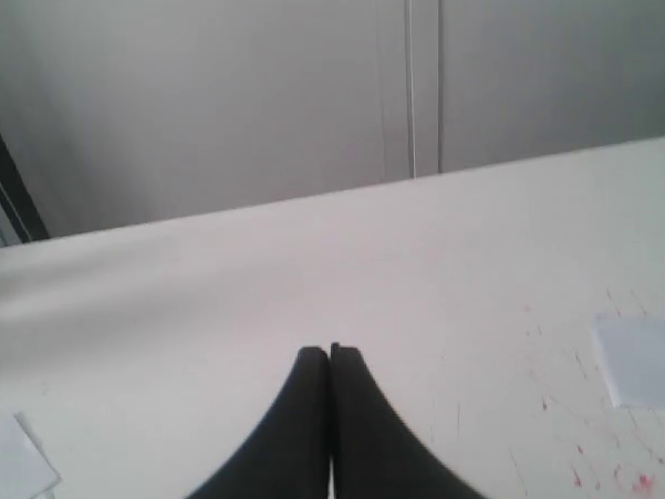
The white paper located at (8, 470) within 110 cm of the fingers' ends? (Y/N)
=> Y
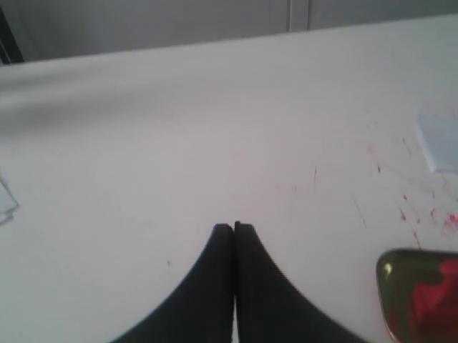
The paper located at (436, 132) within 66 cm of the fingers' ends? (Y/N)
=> Y
